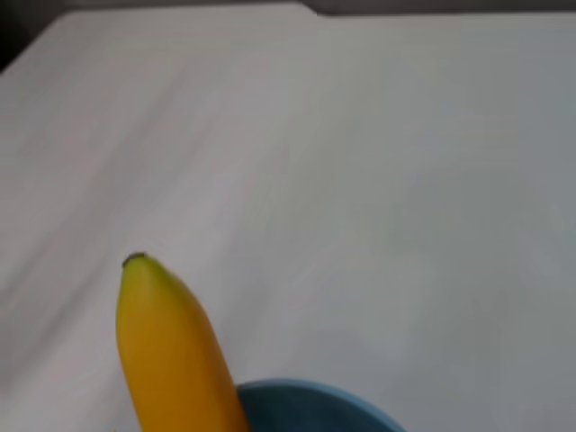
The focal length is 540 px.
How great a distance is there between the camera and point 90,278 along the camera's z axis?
36.5cm

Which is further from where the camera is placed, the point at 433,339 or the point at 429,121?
the point at 429,121

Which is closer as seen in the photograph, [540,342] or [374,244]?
[540,342]

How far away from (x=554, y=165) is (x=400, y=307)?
11.7 centimetres

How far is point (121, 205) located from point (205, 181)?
0.225ft

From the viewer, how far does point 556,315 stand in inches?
10.00

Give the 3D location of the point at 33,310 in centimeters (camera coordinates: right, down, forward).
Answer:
(-17.3, 6.2, 36.5)

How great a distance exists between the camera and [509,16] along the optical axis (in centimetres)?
38.7

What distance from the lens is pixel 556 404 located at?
0.764 feet

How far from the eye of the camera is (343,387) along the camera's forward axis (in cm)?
26.6

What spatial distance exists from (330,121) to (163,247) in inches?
5.68

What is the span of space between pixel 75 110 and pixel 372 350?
37.7cm

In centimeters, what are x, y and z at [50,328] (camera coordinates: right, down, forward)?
(-15.5, 7.1, 35.0)

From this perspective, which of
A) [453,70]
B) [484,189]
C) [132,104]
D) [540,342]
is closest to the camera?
[540,342]

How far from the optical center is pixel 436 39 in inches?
15.69

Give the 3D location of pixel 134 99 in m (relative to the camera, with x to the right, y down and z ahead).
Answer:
(-0.141, -0.104, 0.485)

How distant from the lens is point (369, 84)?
0.393m

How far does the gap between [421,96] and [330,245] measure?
12.7cm

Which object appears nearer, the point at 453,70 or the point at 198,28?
the point at 453,70

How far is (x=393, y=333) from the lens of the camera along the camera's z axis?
274 millimetres

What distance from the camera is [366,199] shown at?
0.330 m

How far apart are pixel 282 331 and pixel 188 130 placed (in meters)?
0.204

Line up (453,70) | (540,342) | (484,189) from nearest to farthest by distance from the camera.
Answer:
(540,342) → (484,189) → (453,70)
